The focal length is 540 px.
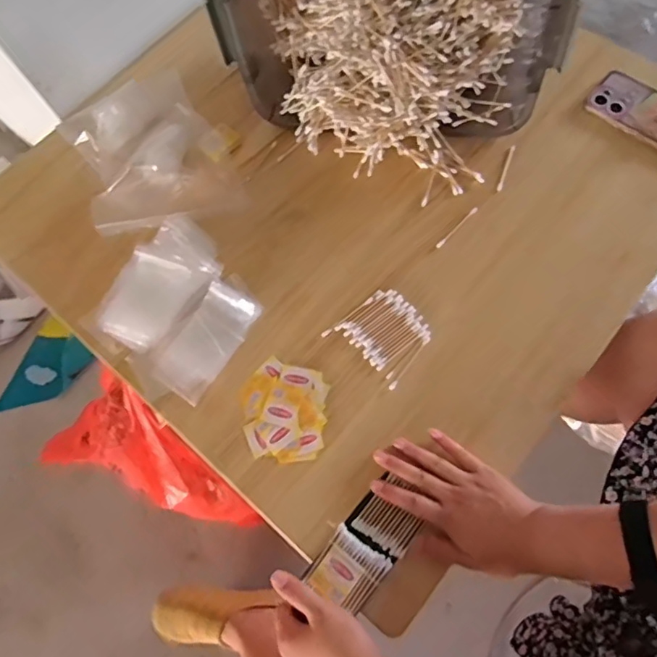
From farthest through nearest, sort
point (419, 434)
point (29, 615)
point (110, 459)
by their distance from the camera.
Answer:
point (29, 615), point (110, 459), point (419, 434)

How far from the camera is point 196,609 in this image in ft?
3.131

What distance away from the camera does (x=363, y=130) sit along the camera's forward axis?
2.181 feet

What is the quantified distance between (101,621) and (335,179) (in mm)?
973

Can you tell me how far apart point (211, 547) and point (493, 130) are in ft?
2.934

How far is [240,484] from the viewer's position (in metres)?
0.592

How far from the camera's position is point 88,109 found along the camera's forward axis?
2.514ft

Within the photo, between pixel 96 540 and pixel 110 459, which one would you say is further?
pixel 96 540

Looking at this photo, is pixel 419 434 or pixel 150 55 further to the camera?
pixel 150 55

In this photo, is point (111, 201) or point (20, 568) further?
point (20, 568)

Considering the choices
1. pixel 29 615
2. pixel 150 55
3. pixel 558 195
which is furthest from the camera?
pixel 29 615

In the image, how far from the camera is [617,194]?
649 mm

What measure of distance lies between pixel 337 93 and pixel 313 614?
57.4 cm

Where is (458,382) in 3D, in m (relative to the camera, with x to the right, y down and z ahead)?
(0.152, 0.063, 0.615)

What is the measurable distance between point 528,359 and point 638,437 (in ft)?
0.462

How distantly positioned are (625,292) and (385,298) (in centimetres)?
29.1

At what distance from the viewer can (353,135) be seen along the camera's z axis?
26.76 inches

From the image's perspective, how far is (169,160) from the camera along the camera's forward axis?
710mm

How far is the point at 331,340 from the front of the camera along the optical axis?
627mm

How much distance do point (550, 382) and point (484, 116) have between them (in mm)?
360

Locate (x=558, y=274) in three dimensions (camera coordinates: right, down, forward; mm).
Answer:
(285, -66, 638)

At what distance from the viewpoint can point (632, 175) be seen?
65.3 cm

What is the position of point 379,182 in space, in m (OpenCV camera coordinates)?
(0.068, -0.189, 0.687)
